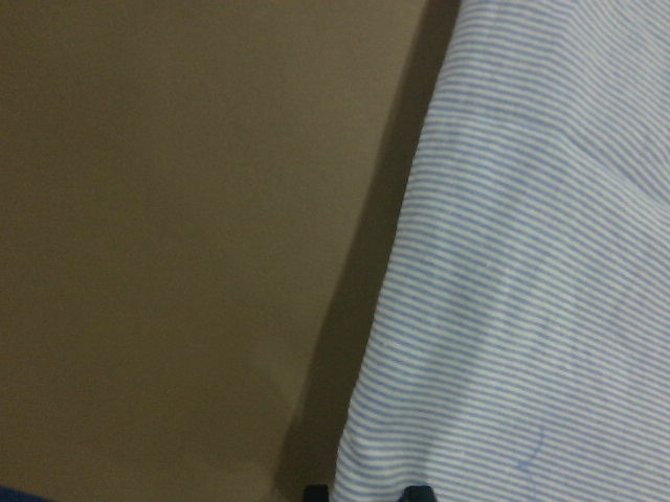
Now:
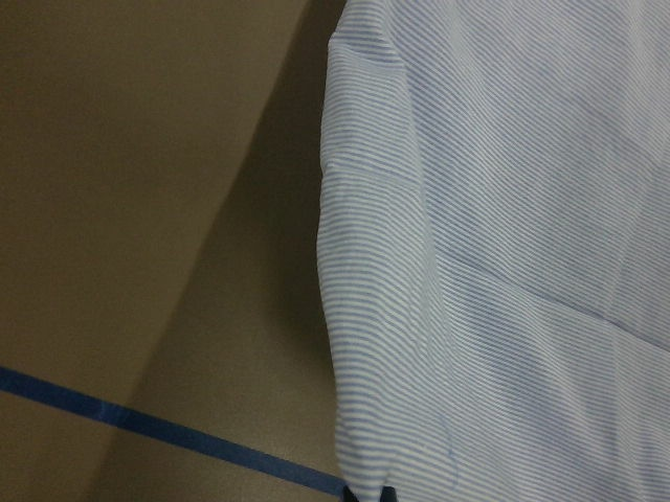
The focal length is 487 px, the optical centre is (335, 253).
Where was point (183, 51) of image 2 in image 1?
[273, 27]
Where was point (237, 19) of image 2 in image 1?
out of view
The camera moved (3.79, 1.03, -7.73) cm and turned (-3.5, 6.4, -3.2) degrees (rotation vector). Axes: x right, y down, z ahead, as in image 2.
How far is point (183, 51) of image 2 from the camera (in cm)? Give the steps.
In image 1: (273, 27)
Lens distortion: small
Corrected for the turn = (273, 27) rotated by (3.5, -6.4, 3.2) degrees = (228, -20)
Disparity in y = -20 - 51 = -71 px
Pixels from centre = -20 - 253 = -273 px
Depth = (focal length * move down - pixels from centre * move ahead) / disparity = (487 * 1.03 - (-273) * (-7.73)) / (-71) = (501.61 - 2110.29) / (-71) = -1608.68 / (-71) = 22.7 cm
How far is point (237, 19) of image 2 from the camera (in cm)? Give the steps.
In image 1: out of view, so can't triangulate
Depth by eye ~ 23.2 cm
